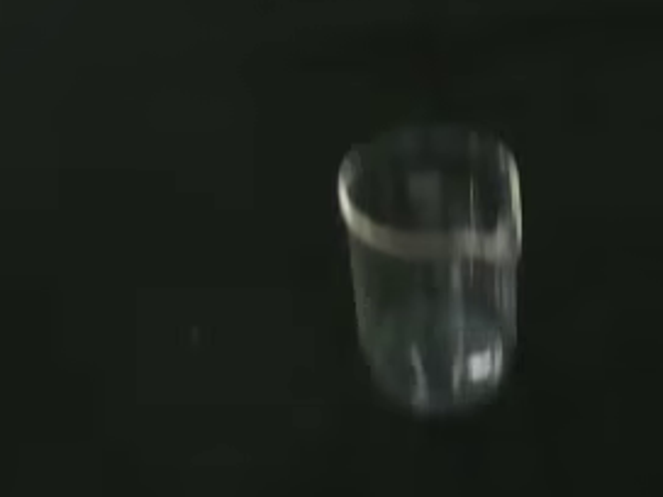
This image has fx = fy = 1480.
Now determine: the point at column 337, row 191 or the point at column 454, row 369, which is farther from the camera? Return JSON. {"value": "point at column 337, row 191"}
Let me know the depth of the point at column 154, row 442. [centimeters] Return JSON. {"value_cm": 59.0}
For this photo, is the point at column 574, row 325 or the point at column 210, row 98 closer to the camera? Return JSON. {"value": "point at column 574, row 325"}
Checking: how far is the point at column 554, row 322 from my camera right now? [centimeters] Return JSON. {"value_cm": 61.9}
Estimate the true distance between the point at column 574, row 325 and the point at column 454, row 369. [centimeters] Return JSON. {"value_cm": 6.1}
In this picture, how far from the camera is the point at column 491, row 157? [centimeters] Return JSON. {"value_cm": 57.2}
